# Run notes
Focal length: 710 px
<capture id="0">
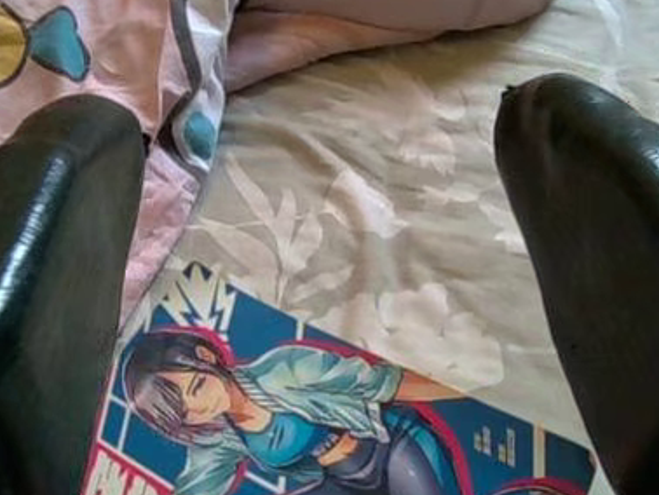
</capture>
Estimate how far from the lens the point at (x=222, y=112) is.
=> 0.429 meters.
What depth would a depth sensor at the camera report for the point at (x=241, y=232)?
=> 0.390 meters.
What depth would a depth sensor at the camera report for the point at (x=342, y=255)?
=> 0.386 meters.
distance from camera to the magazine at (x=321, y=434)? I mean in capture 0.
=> 0.311 meters.
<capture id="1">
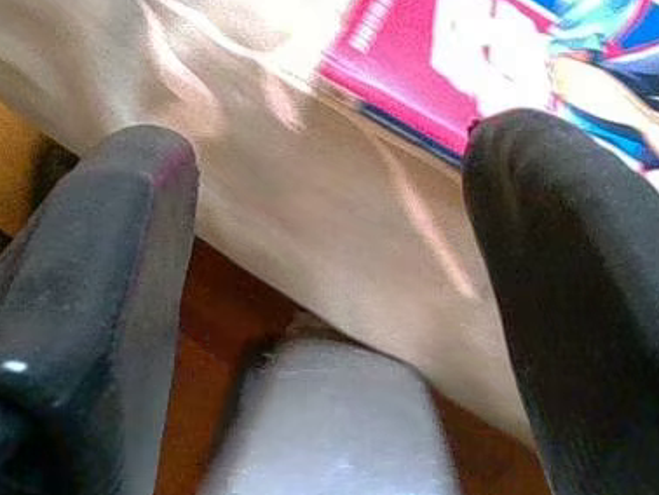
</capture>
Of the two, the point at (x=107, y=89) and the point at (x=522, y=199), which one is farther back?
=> The point at (x=107, y=89).
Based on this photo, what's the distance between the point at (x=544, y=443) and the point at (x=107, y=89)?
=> 0.238 meters.
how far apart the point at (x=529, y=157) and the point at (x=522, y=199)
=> 0.005 meters.
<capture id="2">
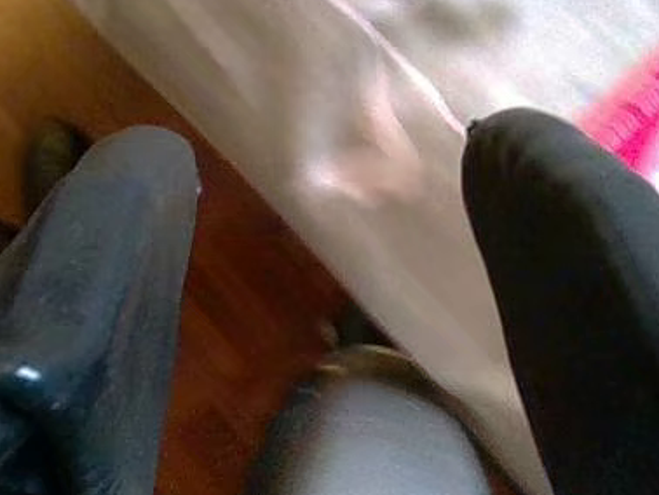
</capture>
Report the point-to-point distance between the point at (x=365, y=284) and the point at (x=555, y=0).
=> 0.128 meters.
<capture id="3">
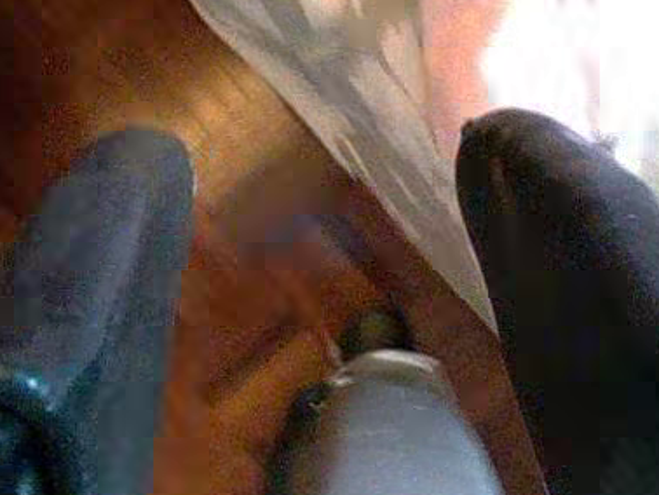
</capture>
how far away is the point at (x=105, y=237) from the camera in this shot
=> 0.064 meters.
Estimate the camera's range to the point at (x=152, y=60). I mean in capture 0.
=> 0.387 meters.
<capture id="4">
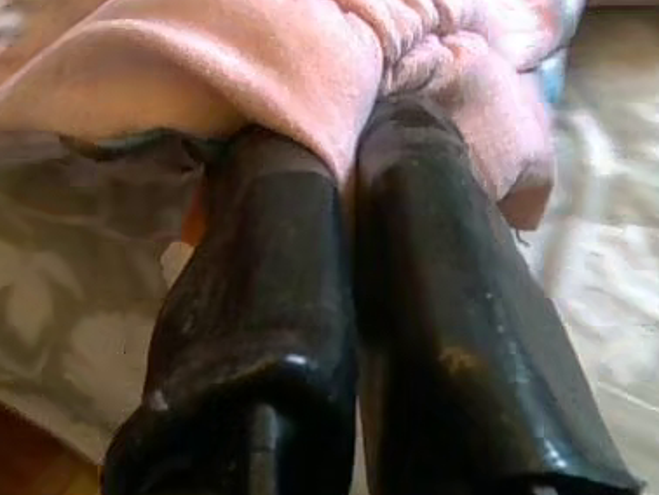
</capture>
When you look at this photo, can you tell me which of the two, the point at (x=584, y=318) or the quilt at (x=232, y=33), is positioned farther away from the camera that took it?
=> The point at (x=584, y=318).
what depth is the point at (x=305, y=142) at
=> 0.073 meters.
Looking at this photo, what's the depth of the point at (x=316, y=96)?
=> 0.076 meters.
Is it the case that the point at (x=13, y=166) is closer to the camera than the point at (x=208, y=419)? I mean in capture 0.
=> Yes.
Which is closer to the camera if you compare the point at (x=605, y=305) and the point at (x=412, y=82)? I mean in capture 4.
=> The point at (x=412, y=82).
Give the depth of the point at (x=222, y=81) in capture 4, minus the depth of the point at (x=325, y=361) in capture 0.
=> -0.256 meters.
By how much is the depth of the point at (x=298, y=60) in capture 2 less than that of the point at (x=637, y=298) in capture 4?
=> 0.152 meters.
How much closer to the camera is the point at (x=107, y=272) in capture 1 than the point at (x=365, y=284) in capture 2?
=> 0.224 meters.
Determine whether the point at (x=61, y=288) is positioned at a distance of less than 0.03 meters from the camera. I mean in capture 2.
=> No.
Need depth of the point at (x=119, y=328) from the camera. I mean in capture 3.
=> 0.061 meters.
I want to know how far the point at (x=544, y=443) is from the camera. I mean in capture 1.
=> 0.078 meters.
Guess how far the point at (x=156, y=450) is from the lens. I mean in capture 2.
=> 0.075 meters.
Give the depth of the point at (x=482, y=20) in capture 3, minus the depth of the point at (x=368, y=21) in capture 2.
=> -0.054 meters.
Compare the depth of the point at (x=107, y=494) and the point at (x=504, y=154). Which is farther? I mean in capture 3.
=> The point at (x=504, y=154).
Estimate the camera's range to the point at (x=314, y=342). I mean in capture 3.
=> 0.666 meters.
